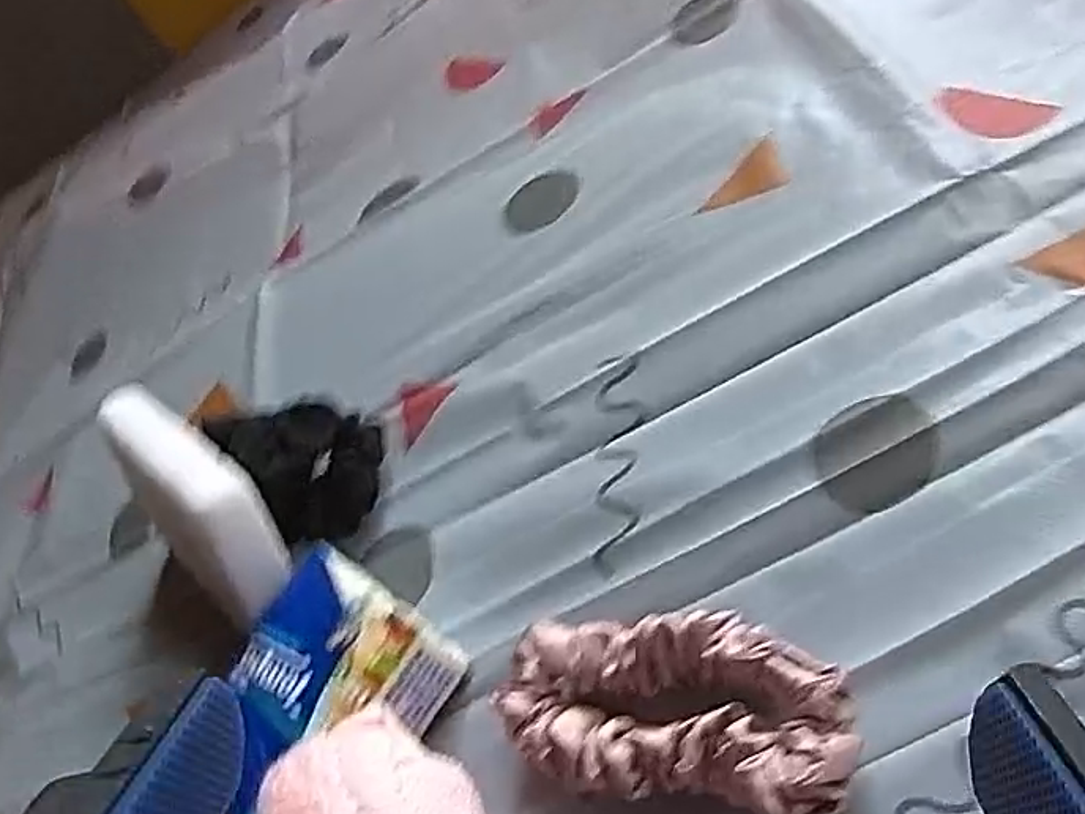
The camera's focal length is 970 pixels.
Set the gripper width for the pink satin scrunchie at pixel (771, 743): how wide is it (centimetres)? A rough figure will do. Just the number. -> 4
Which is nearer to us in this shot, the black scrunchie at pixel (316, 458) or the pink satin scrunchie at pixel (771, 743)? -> pink satin scrunchie
